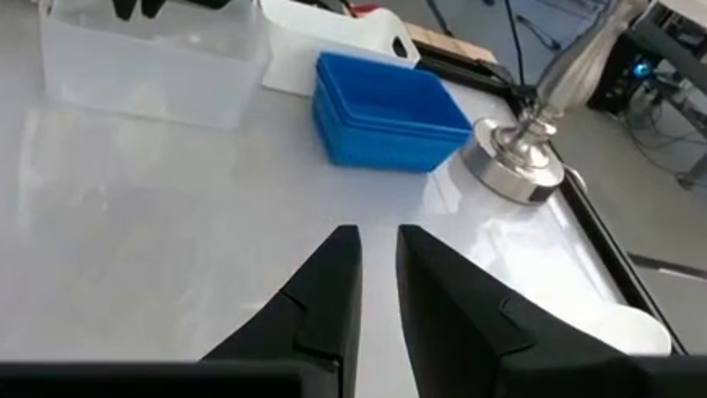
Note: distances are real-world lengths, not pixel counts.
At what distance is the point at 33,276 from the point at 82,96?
18.3 cm

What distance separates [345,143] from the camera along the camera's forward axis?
0.509 meters

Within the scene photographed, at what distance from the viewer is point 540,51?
3809 millimetres

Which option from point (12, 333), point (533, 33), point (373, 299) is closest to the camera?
point (12, 333)

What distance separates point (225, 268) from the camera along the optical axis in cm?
39.0

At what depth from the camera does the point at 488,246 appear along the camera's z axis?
54.0 cm

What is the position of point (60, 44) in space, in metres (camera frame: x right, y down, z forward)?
(-0.234, -0.123, 0.408)

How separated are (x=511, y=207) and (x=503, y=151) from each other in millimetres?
71

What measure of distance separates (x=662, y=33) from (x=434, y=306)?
4349 millimetres

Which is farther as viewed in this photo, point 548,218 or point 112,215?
point 548,218

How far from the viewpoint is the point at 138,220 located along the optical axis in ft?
1.278

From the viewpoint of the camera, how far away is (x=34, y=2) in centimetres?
52.1

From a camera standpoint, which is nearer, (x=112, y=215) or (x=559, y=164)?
(x=112, y=215)

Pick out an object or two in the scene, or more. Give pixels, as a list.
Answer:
- clear basket (150, 69)

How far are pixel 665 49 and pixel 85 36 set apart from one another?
4.150m

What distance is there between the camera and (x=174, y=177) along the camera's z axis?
0.432 m

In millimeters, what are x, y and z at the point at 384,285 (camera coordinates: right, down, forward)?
(25, 71, 445)

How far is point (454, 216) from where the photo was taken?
55.4 cm
